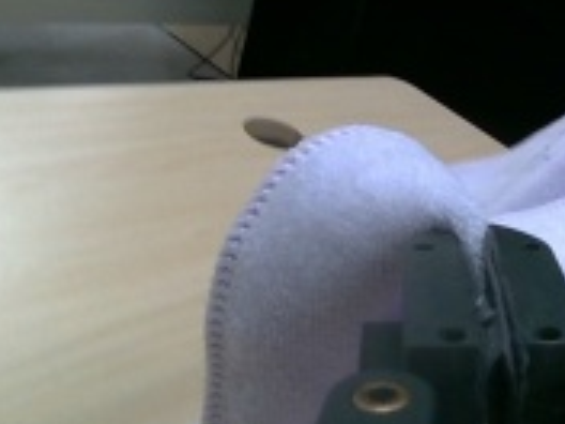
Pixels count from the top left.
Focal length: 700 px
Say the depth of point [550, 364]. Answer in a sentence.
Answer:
In camera coordinates, point [550, 364] has a depth of 7.1 centimetres.
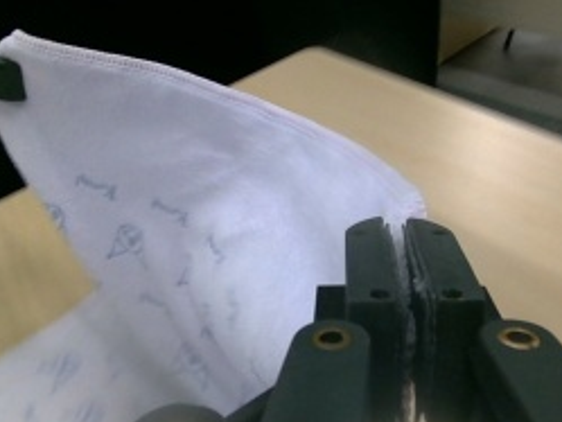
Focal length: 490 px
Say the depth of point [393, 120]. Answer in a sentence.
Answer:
In camera coordinates, point [393, 120] has a depth of 52.0 centimetres.
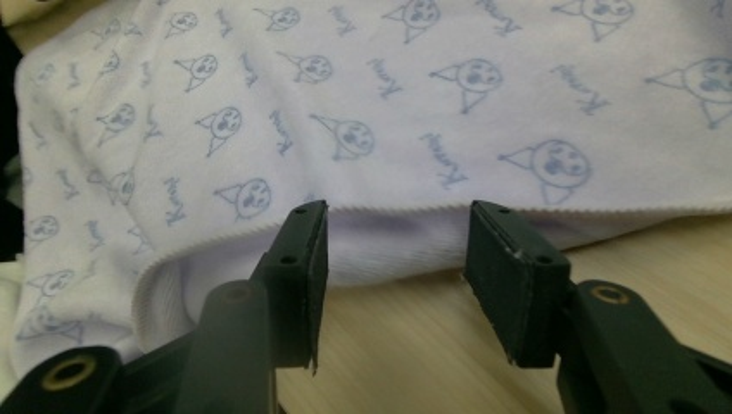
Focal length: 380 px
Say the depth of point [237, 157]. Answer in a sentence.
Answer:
In camera coordinates, point [237, 157] has a depth of 16.2 centimetres.
